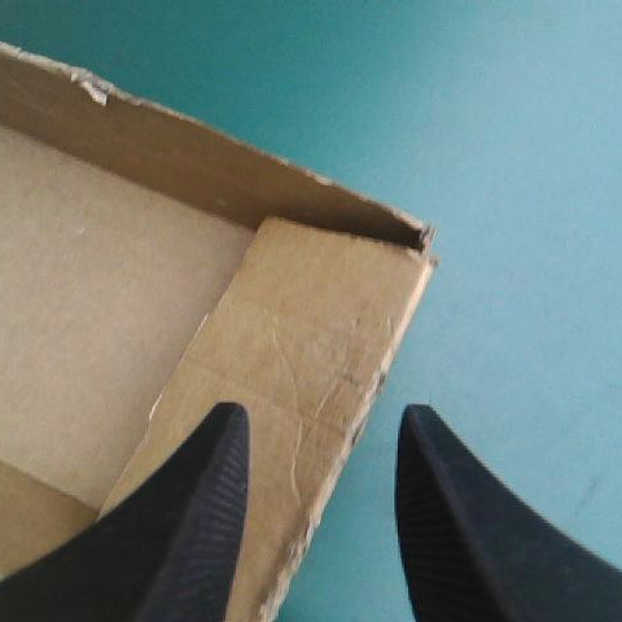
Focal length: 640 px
Is the brown cardboard box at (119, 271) beyond where the jaws end up after a 42 centimeters advance along their pointing direction? Write 1 for yes and 0 for no.
0
lateral delta fingertips to the brown cardboard box
(in cm) No need to be exact.
Left by 11 centimeters
